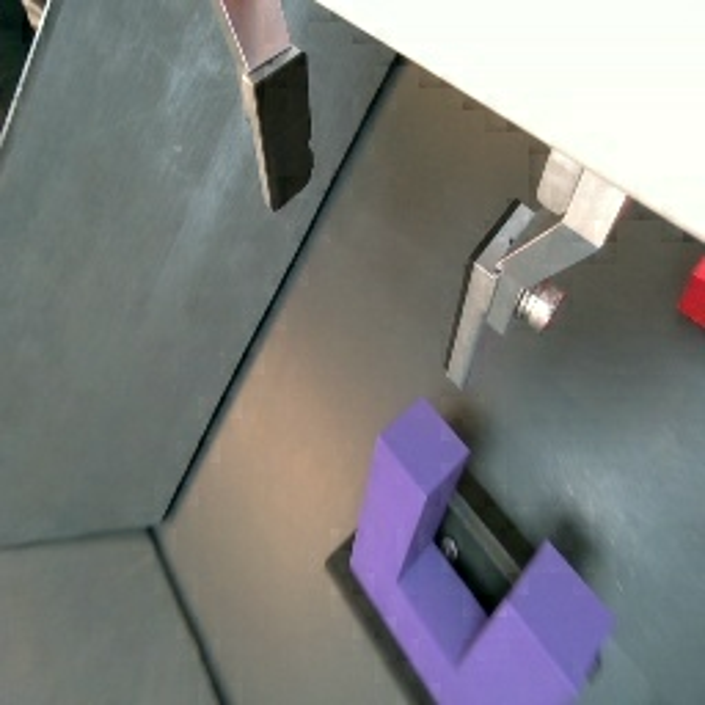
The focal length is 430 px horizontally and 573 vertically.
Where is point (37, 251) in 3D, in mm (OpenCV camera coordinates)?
(-234, -57, 324)

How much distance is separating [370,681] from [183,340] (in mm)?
234

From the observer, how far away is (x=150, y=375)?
1.151 ft

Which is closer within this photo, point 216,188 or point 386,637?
point 386,637

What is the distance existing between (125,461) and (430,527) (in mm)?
279

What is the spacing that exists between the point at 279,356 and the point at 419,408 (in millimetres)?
168

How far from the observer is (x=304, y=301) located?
13.24 inches

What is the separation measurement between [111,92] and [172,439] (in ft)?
0.67

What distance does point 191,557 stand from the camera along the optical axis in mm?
371

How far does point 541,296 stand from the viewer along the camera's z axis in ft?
0.37

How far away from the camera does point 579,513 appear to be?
0.23m

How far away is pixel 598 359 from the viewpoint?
23.1 centimetres

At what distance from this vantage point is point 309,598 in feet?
1.00

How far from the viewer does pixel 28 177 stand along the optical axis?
312 mm

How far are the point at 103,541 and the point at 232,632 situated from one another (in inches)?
5.73

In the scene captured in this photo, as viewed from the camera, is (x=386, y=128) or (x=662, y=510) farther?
(x=386, y=128)

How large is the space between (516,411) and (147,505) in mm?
312

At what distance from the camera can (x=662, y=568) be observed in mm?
208

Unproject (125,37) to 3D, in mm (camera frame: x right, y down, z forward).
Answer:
(-152, -163, 294)

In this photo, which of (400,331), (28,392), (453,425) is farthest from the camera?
(28,392)

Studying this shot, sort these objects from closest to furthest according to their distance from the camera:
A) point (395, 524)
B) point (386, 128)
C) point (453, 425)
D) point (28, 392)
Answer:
point (395, 524)
point (453, 425)
point (386, 128)
point (28, 392)

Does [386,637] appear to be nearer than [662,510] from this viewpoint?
No

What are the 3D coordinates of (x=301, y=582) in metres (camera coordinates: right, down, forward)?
(-0.031, 0.126, 0.311)
